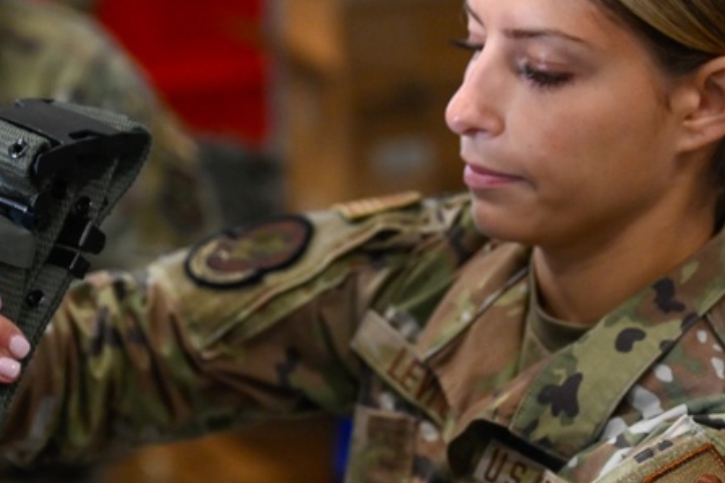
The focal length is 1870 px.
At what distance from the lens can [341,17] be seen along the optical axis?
3.35 metres

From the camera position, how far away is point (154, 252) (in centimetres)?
254

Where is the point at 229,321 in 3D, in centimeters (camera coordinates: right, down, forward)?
(-11, 7, 154)

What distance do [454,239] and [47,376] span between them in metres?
0.36

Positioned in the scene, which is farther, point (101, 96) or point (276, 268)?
point (101, 96)

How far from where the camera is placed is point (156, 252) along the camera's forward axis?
2.54m

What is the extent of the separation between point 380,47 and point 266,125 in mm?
735

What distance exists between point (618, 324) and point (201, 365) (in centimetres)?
36

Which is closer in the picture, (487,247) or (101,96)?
(487,247)

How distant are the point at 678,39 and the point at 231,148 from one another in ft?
7.91

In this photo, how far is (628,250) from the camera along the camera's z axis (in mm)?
1434

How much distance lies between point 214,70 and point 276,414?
2.50m

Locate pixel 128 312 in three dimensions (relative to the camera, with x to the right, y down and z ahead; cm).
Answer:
(-20, 6, 156)

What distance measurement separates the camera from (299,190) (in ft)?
11.7

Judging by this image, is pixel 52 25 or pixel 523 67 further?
pixel 52 25

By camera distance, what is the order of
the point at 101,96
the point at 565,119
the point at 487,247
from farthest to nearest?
the point at 101,96 > the point at 487,247 > the point at 565,119

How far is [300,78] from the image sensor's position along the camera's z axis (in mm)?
3549

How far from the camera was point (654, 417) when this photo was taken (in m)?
1.34

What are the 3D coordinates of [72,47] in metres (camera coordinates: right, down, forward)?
(-0.40, -0.27, 2.60)

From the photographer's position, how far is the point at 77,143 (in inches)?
50.9

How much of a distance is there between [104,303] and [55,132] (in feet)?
0.95

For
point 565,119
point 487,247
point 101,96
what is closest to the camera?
point 565,119

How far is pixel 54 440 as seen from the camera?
5.07ft
